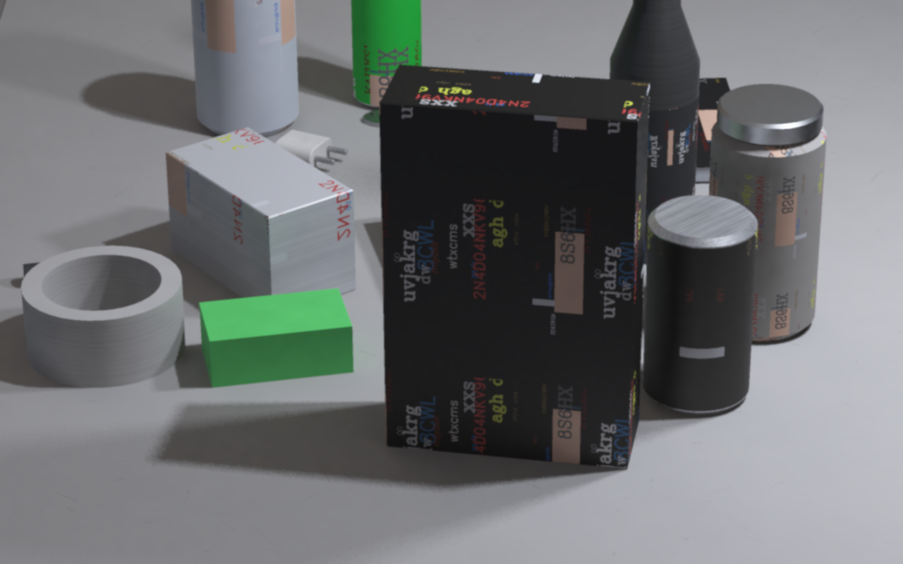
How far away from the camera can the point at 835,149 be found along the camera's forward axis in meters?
1.991

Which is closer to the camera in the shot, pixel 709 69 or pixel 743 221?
pixel 743 221

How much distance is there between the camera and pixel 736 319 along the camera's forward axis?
5.334 ft

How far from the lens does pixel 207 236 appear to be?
1.804 metres

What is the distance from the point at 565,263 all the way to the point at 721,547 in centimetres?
18.4

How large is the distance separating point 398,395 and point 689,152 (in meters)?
0.316

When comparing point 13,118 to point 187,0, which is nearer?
point 13,118

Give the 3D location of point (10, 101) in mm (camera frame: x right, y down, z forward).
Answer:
(-340, -139, 2076)

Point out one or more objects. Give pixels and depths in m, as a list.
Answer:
- box [513,263]: 1.548 m

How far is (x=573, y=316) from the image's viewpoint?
155.7cm

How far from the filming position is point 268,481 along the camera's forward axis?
5.214 feet

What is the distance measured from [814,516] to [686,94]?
1.143 feet

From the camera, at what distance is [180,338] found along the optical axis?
1716 millimetres

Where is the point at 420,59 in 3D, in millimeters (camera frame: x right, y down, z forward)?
(-24, -170, 2053)

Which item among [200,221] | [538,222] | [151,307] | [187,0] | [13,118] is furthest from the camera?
[187,0]

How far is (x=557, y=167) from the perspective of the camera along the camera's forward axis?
1.514m

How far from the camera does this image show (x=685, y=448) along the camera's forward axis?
1.619m

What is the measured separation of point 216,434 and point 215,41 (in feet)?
1.425
